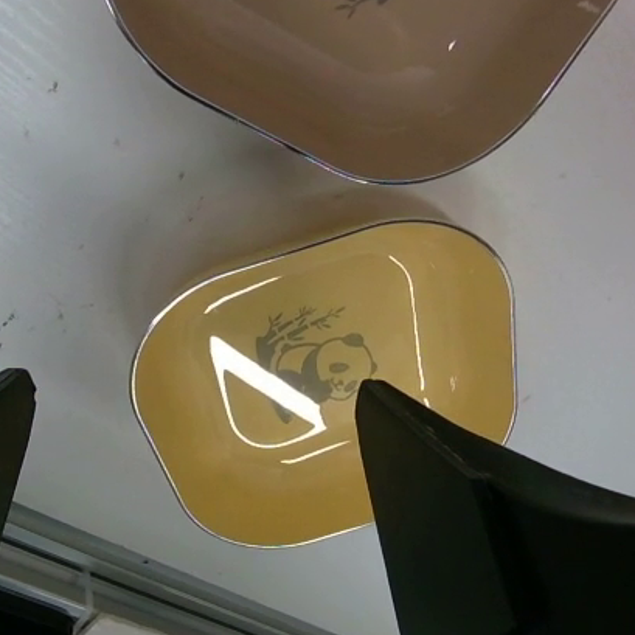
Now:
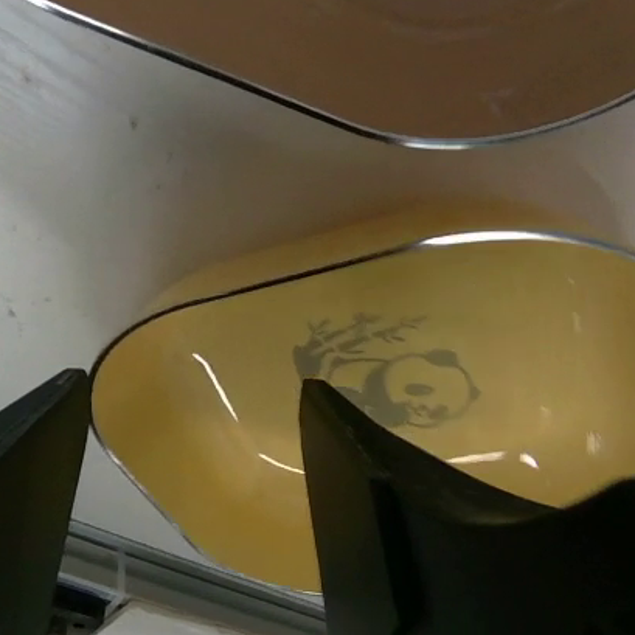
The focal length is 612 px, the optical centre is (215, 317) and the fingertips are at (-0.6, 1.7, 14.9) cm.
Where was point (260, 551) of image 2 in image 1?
[238, 516]
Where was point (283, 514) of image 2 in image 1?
[248, 482]
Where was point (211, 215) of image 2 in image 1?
[221, 240]
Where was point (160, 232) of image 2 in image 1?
[185, 252]
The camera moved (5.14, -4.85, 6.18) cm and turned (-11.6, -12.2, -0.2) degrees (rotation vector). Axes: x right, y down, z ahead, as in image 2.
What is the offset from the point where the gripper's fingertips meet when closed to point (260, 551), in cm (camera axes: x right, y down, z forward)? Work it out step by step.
In image 1: (238, 516)
Lens distortion: small
Corrected for the turn = (238, 516) rotated by (11.6, 12.2, 0.2) degrees = (368, 390)
Parallax in y = 390 - 551 = -161 px
Pixels from centre = 390 - 317 = 73 px
Depth = (focal length * move down - pixels from centre * move ahead) / parallax = (612 * (-4.85) - 73 * 6.18) / (-161) = (-2968.2 - 451.14) / (-161) = -3419.34 / (-161) = 21.2 cm
Right of the camera = (x - centre x) * depth / focal length = (260 - 215) * 21.2 / 612 = 1.6 cm
Down from the camera = (y - centre y) * depth / focal length = (551 - 317) * 21.2 / 612 = 8.1 cm
Offset = (right, down, depth) - fingertips = (1.6, 8.1, 21.2) - (-0.6, 1.7, 14.9) = (2.2, 6.4, 6.3) cm
Is that point where the fingertips would close? no
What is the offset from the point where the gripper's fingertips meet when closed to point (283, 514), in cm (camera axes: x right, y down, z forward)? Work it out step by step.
In image 1: (248, 482)
Lens distortion: small
Corrected for the turn = (248, 482) rotated by (11.6, 12.2, 0.2) degrees = (379, 358)
Parallax in y = 358 - 514 = -156 px
Pixels from centre = 358 - 317 = 41 px
Depth = (focal length * move down - pixels from centre * move ahead) / parallax = (612 * (-4.85) - 41 * 6.18) / (-156) = (-2968.2 - 253.38) / (-156) = -3221.58 / (-156) = 20.7 cm
Right of the camera = (x - centre x) * depth / focal length = (283 - 215) * 20.7 / 612 = 2.3 cm
Down from the camera = (y - centre y) * depth / focal length = (514 - 317) * 20.7 / 612 = 6.7 cm
Offset = (right, down, depth) - fingertips = (2.3, 6.7, 20.7) - (-0.6, 1.7, 14.9) = (2.9, 5.0, 5.8) cm
Is that point where the fingertips would close? no
